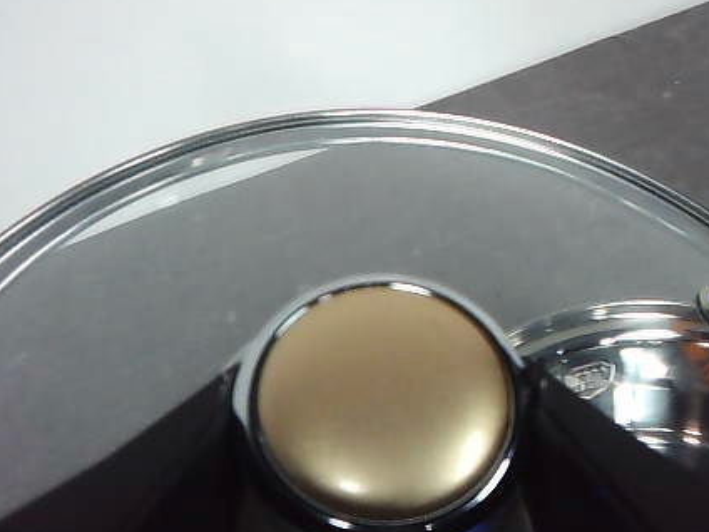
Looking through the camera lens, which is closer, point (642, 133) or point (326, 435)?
point (326, 435)

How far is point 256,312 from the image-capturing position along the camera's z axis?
0.19 meters

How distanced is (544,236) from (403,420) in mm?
94

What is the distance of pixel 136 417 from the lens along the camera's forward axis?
0.18 m

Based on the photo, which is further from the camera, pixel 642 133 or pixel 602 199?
pixel 642 133

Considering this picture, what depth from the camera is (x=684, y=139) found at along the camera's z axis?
691 millimetres

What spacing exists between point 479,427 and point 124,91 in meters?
0.67

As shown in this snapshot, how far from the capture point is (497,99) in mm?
810

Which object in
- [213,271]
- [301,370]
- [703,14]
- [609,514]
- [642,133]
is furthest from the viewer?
[703,14]

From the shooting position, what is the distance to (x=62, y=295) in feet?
0.59

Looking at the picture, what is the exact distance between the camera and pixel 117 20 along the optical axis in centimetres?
65.6

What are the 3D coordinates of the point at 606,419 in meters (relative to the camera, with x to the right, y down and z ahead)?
(0.035, 0.021, 0.105)

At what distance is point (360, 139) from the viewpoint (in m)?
0.19

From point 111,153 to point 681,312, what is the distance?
0.66 meters

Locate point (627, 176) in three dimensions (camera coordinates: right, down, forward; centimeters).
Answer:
(6.7, -2.2, 18.3)

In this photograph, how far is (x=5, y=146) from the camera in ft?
2.32

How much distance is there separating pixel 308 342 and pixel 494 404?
27 mm
